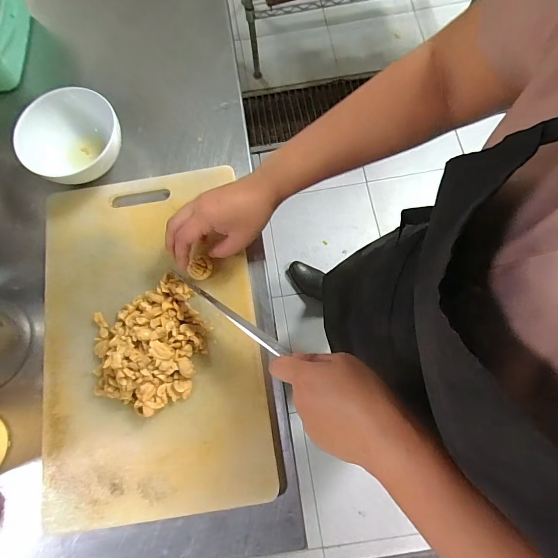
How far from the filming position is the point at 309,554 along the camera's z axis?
112.7cm

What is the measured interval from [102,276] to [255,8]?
4.829 ft

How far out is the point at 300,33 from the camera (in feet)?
5.840

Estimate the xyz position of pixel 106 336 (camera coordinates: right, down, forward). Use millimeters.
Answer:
(-202, 67, 411)

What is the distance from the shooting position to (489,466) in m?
0.199

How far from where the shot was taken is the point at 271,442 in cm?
38.6

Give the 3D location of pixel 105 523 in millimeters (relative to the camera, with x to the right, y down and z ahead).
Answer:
(-183, 258, 370)

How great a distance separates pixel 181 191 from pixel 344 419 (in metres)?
0.353

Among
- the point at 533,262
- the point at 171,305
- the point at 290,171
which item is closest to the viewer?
the point at 533,262

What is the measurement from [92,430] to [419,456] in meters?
0.344

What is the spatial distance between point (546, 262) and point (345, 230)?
1231 millimetres

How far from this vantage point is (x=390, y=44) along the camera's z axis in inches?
67.46

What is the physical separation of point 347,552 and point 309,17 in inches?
91.13

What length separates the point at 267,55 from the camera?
167.4 cm

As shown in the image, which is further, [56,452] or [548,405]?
[56,452]

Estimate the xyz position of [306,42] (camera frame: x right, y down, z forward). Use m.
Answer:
(0.137, -1.174, 1.742)

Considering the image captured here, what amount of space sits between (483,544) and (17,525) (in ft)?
1.515

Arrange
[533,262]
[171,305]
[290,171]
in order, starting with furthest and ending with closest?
1. [171,305]
2. [290,171]
3. [533,262]

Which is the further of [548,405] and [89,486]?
[89,486]

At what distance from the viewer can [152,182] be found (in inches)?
18.73

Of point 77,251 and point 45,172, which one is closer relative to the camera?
point 77,251

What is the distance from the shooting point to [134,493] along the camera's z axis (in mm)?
374

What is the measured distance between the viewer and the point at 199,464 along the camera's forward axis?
14.86 inches
